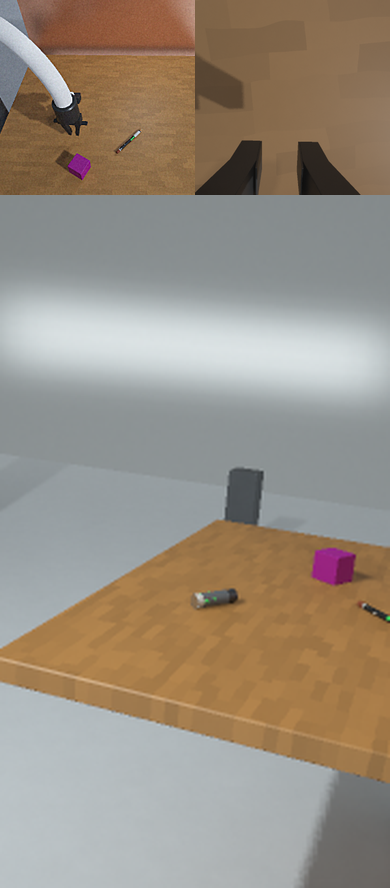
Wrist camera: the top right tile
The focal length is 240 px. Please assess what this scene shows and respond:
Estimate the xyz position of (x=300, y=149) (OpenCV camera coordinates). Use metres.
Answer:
(0.004, 0.022, 0.102)

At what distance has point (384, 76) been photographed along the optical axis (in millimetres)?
137

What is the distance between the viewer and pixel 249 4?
0.394 ft

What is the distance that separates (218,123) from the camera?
0.445 ft

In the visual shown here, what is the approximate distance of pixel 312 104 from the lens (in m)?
0.138

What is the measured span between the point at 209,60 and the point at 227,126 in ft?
0.126

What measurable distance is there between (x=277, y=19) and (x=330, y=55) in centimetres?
3.4

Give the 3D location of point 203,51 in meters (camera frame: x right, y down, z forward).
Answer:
(-0.047, -0.024, 0.124)

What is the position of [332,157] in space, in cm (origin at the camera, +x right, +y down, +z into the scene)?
(2.5, 3.7, 14.8)

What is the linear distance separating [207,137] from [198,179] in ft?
0.095

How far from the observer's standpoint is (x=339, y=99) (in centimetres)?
13.8

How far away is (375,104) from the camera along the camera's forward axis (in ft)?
0.463

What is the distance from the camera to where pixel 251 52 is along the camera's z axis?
127 mm

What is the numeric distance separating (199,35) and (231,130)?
0.181ft

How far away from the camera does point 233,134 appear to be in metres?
0.138

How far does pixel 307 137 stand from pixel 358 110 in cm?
3.4

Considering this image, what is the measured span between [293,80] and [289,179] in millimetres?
63

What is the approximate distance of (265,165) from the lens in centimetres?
14.6
